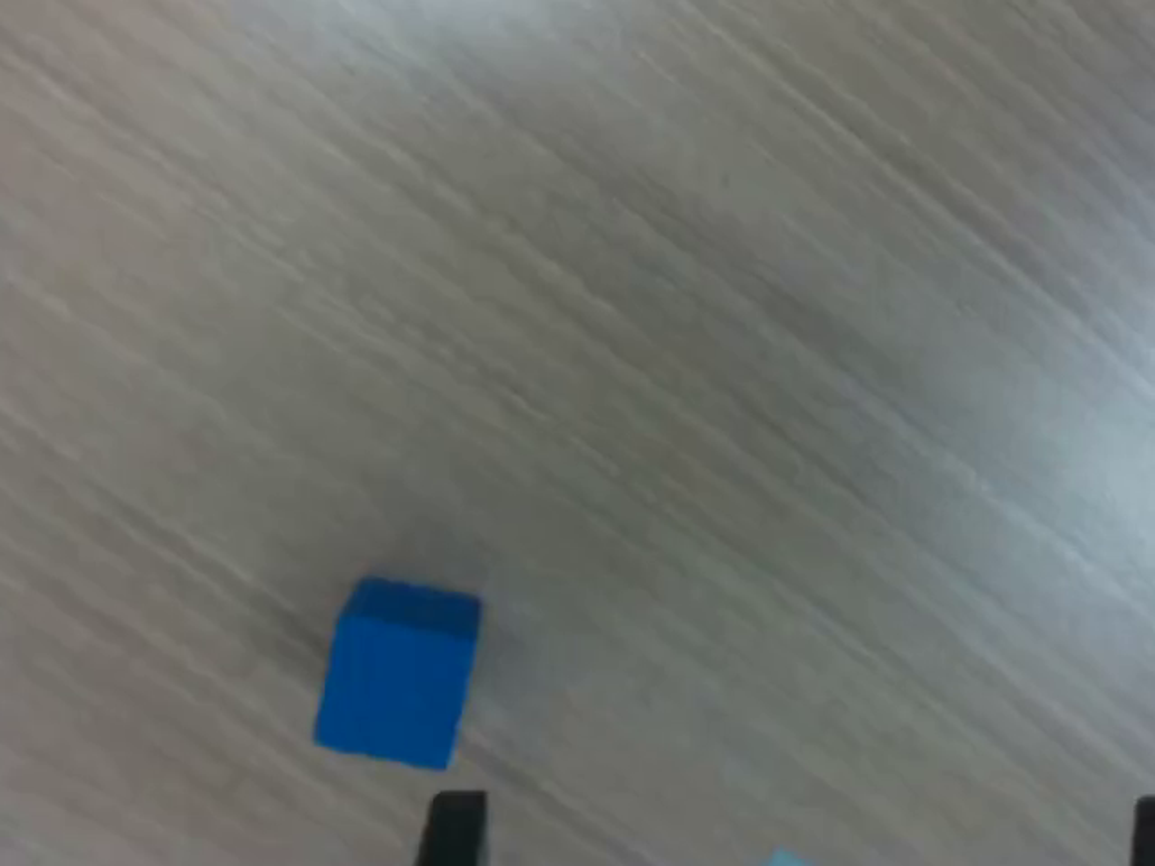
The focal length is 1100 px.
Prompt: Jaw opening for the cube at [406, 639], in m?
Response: 0.025

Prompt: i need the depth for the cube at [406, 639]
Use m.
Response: 0.197

